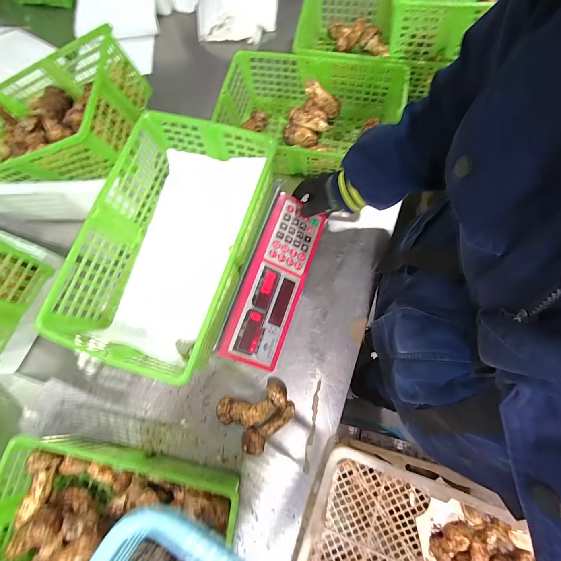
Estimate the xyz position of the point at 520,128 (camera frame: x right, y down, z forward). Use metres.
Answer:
(0.128, -0.081, 0.161)

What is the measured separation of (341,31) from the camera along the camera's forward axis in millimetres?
686

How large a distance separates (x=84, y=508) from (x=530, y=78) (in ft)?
2.270

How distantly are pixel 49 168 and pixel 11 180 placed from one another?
98 millimetres

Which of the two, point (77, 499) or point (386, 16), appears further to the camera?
point (386, 16)

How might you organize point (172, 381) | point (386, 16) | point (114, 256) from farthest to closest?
point (386, 16) → point (114, 256) → point (172, 381)

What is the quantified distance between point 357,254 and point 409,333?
0.276m

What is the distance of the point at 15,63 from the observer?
0.687 meters

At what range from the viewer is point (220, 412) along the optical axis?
1.590 feet

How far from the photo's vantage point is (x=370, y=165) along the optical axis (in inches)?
16.17

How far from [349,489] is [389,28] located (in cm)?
101.3

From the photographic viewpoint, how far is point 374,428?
111.1cm

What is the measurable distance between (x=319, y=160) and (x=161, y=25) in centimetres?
60.0

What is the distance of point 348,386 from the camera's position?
1.733ft

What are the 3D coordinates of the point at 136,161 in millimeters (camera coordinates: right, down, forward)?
(-216, -178, 454)

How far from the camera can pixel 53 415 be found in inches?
21.02

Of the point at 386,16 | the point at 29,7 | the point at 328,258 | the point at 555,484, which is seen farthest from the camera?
the point at 29,7

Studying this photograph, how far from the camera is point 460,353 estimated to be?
287 mm

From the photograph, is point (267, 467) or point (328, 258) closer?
point (267, 467)

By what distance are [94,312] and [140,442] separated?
242 millimetres

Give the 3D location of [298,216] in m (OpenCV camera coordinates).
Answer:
(0.032, -0.117, 0.554)

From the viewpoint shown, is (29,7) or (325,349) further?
(29,7)

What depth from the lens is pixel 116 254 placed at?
46.2 cm
